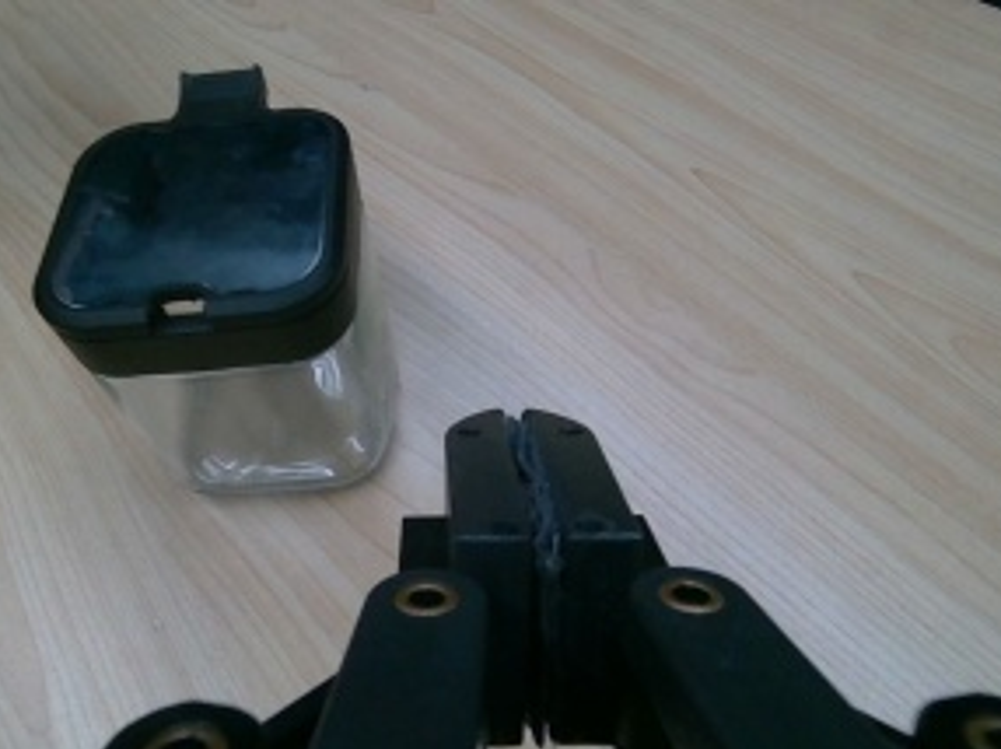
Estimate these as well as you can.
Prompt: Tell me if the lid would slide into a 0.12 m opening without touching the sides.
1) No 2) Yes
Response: 2) Yes

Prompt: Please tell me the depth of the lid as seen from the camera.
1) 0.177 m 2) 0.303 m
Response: 1) 0.177 m

